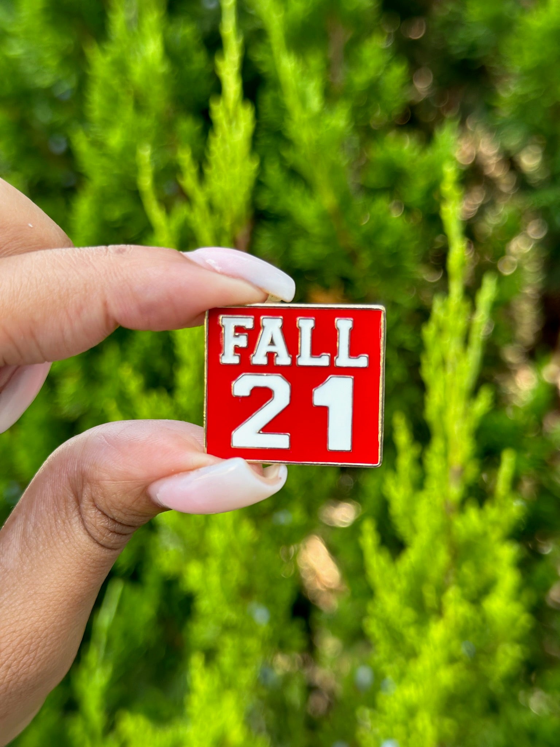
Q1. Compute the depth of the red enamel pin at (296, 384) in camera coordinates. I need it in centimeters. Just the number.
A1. 13.2

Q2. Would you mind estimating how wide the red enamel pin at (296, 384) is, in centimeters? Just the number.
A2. 2.9

